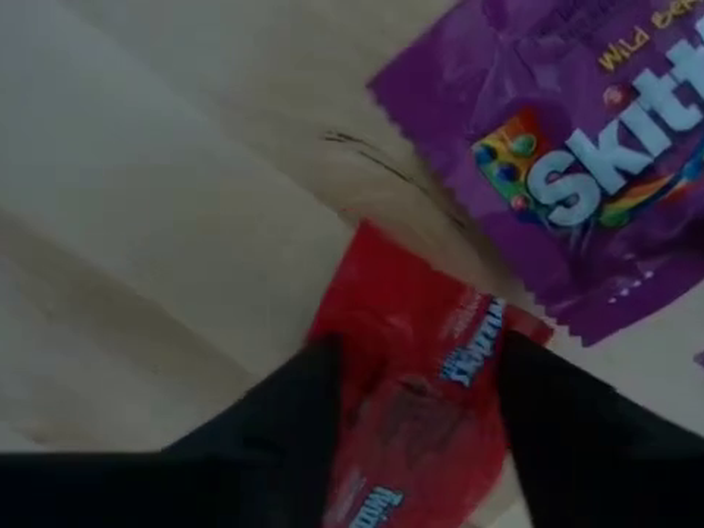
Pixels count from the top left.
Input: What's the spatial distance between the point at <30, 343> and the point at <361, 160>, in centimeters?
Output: 8.6cm.
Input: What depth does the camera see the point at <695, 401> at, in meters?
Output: 0.115m.
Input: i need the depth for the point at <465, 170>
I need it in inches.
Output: 3.7in.
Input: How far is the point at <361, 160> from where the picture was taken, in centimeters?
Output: 9.5cm.
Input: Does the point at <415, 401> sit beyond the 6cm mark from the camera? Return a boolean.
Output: True
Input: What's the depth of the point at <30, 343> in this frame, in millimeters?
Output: 110mm.
